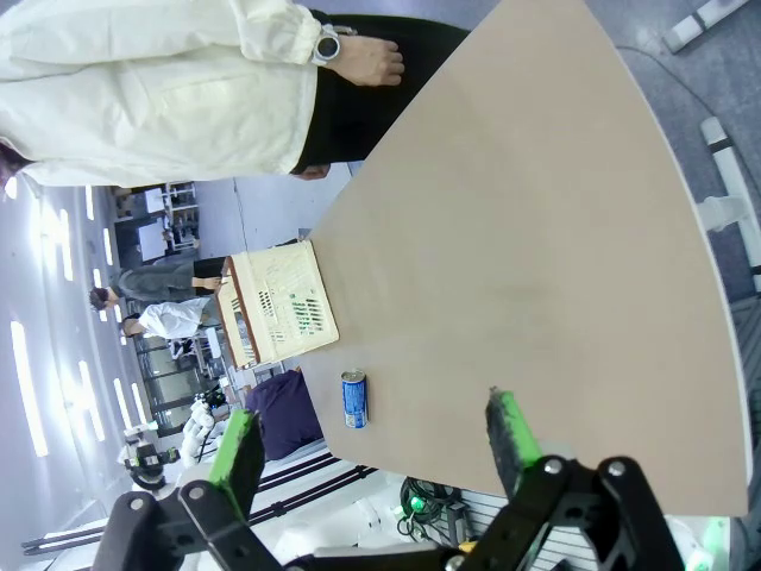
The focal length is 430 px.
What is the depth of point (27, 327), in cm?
305.0
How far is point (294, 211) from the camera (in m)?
3.77
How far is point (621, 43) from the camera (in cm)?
107.7
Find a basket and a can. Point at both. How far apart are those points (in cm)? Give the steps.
Basket: pixel (276, 314), depth: about 95.1 cm
Can: pixel (354, 381), depth: about 90.4 cm
Gap in the image plane: about 22.9 cm
Depth gap = 95.1 - 90.4 = 4.7 cm
Straight-line distance = sqrt(gap in the image plane^2 + depth gap^2) = sqrt(22.9^2 + 4.7^2) = 23.4 cm
